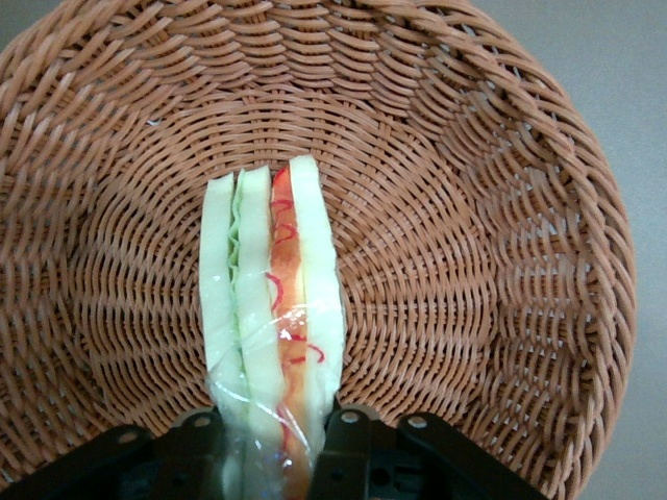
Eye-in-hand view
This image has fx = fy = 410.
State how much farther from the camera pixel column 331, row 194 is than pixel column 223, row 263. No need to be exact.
Something like 6 cm.

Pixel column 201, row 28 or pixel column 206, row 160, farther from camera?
Pixel column 206, row 160 is the farther one.

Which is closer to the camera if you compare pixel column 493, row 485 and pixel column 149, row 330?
Pixel column 493, row 485 is closest.

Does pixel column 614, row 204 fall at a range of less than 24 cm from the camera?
yes

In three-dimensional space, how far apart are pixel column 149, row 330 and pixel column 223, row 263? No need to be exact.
I get 10 cm.

